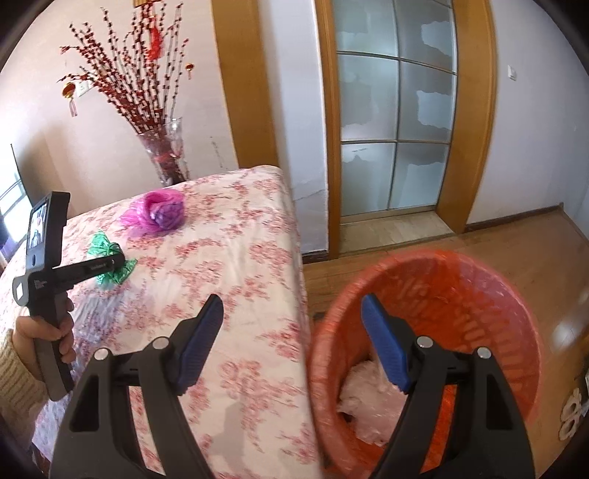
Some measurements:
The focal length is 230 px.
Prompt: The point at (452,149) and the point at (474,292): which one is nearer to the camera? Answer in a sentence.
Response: Comparing the point at (452,149) with the point at (474,292), the nearer to the camera is the point at (474,292).

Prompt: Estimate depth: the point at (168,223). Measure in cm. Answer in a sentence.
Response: The range from the camera to the point at (168,223) is 30.9 cm.

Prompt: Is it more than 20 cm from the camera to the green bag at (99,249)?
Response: yep

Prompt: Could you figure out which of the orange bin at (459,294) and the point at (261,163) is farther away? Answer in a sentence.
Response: Of the orange bin at (459,294) and the point at (261,163), the one sitting further away is the point at (261,163).

